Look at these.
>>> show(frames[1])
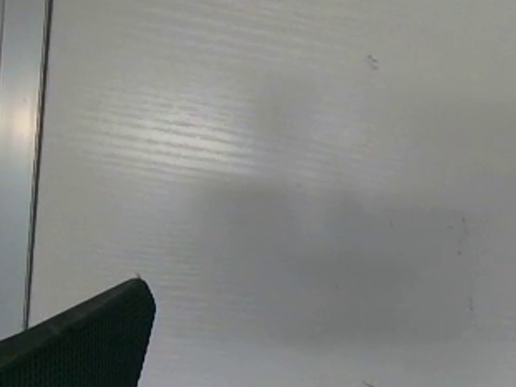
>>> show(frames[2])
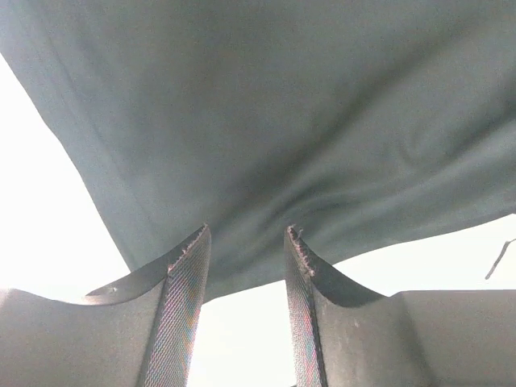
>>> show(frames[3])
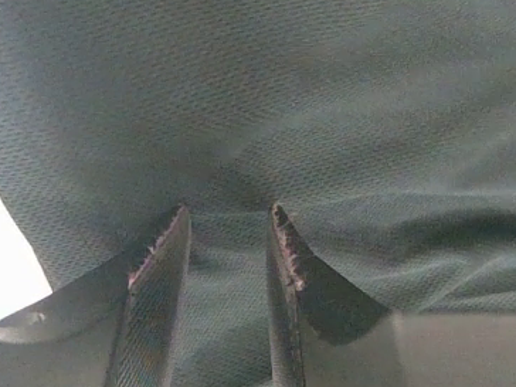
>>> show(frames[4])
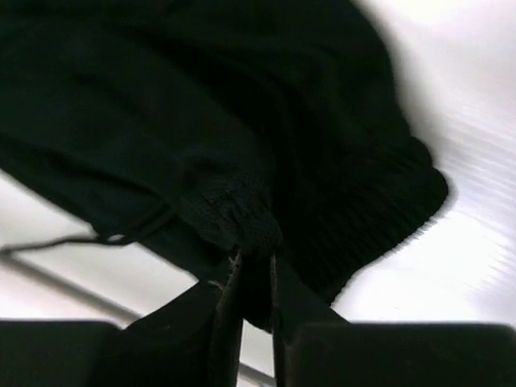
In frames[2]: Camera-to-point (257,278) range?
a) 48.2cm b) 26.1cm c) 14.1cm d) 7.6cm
b
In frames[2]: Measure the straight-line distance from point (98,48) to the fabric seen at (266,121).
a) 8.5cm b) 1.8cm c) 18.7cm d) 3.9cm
a
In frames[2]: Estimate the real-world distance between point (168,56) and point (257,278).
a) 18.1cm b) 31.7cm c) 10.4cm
a
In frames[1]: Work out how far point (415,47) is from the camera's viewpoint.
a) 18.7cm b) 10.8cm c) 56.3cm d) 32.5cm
d
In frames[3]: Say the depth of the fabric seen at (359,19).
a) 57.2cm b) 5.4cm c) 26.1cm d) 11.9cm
d
